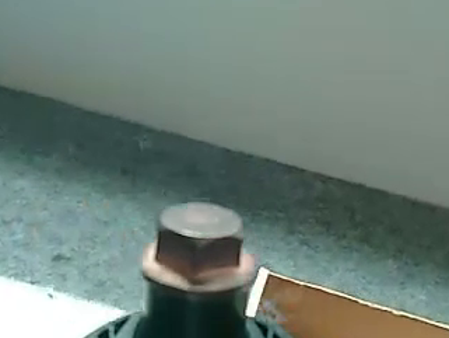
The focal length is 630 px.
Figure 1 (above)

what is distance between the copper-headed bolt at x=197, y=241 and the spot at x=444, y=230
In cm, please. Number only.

42.3

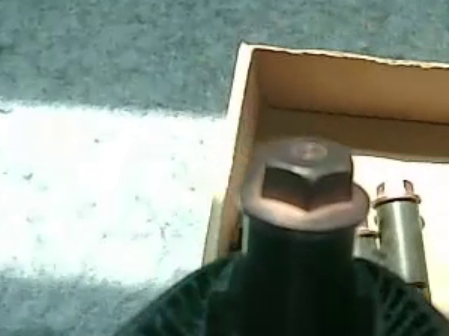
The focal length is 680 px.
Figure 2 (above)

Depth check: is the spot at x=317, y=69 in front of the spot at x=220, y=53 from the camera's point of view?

yes

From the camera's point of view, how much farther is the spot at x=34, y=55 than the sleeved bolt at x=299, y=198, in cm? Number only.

21.9

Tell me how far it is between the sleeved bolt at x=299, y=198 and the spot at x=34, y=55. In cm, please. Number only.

24.6

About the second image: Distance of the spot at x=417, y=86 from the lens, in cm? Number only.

27.2

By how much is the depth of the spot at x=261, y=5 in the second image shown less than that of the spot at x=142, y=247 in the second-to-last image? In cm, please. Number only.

6.0

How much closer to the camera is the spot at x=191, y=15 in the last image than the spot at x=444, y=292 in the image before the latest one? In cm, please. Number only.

8.9

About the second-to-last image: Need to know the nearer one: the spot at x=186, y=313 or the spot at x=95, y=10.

spot at x=186, y=313

